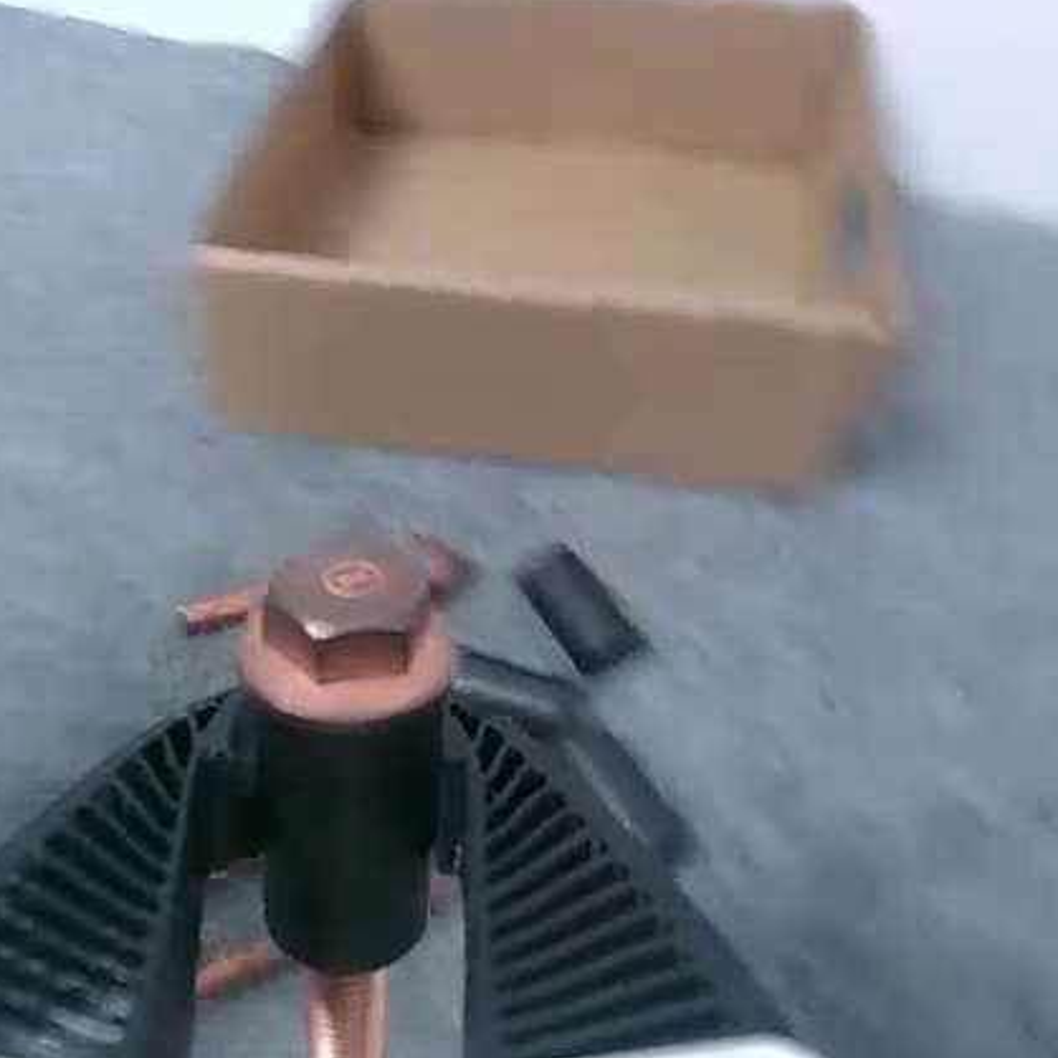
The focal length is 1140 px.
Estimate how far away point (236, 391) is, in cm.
34.8
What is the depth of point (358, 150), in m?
0.46
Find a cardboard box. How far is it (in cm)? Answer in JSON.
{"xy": [537, 221], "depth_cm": 42.9}
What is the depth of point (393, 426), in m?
0.35
